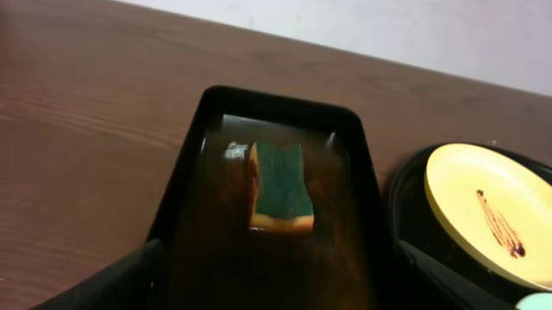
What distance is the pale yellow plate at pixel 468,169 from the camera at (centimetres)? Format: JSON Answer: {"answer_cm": 36.1}
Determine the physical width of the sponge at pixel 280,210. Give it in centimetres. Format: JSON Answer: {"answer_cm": 5.0}
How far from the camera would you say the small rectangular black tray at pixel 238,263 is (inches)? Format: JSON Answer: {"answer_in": 9.1}
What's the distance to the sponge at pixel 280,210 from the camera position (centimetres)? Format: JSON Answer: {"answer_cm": 24.2}
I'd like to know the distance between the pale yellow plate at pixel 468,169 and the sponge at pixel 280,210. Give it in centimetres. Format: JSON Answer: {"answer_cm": 27.5}
